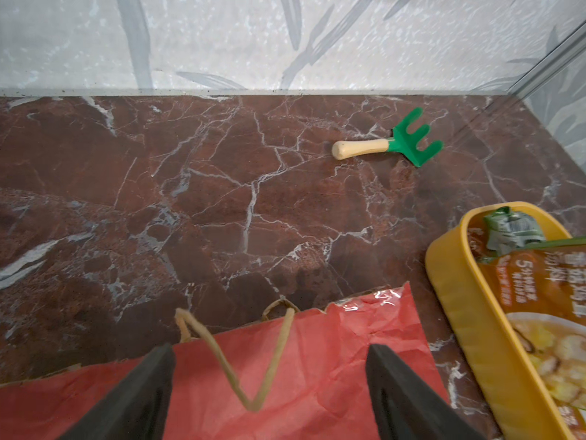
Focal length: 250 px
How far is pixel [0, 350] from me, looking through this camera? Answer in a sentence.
From the viewpoint of this photo, pixel [0, 350] is 15.6 cm away.
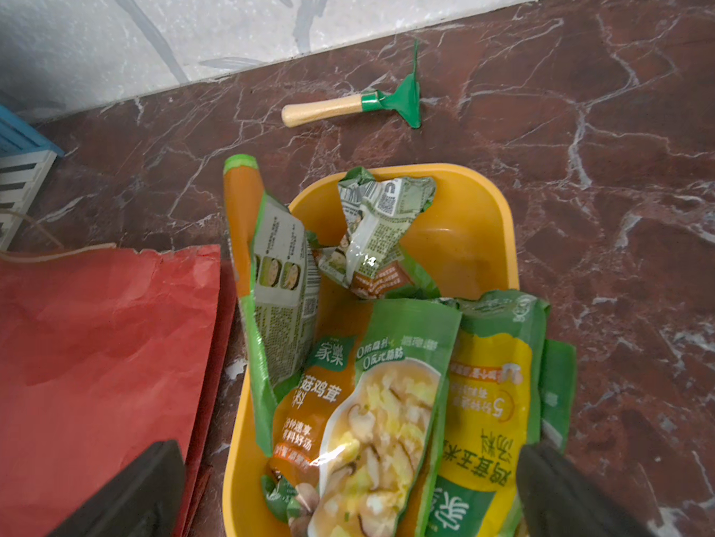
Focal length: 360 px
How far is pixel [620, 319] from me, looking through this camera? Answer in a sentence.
From the viewpoint of this photo, pixel [620, 319] is 24.7 cm away.
